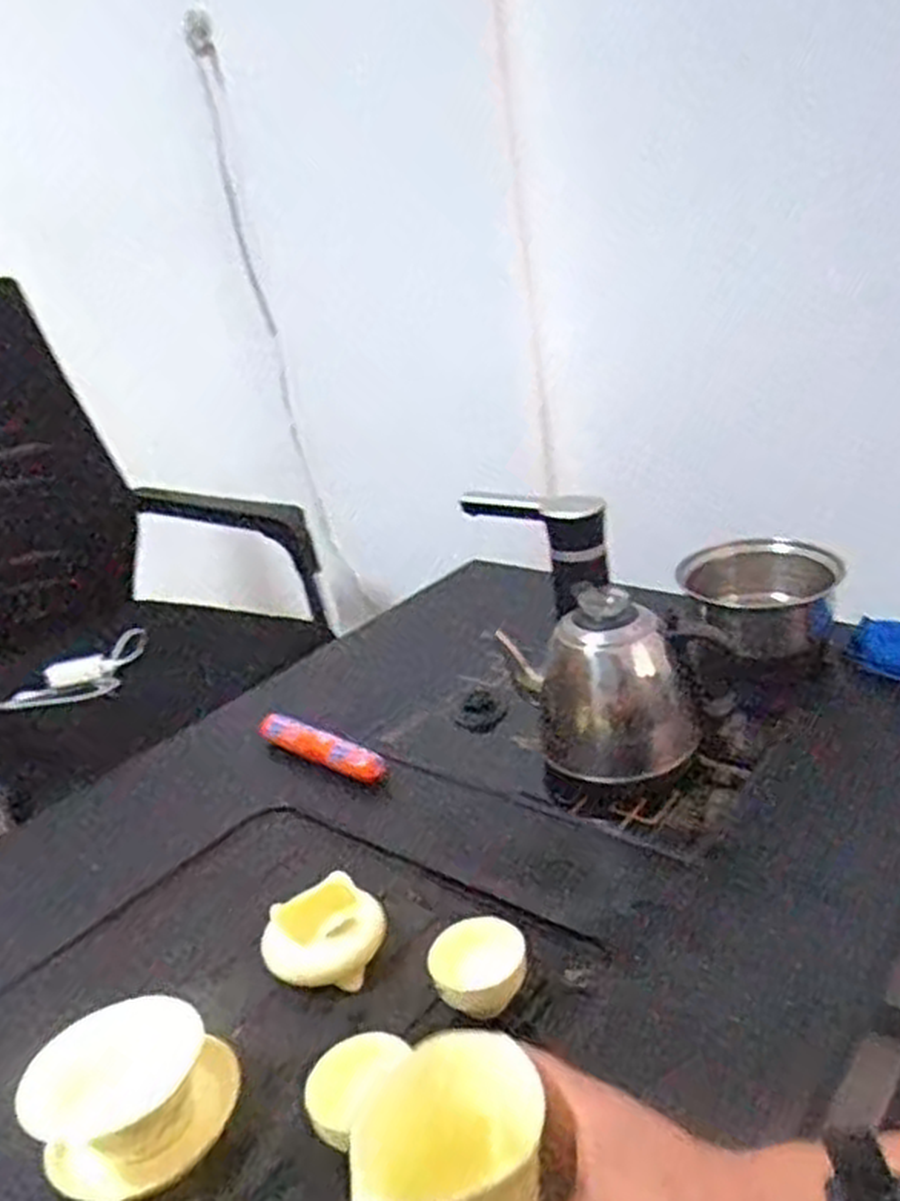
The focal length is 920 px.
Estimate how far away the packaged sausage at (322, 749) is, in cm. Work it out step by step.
Edges: (260, 722), (387, 776)
Actual span ≈ 13.1 cm
Span in the image = √((387 − 260)² + (776 − 722)²) = 138 px
Distance from the camera = focal length × actual span / span in the image = 920 × 13.1 / 138 = 87.3 cm
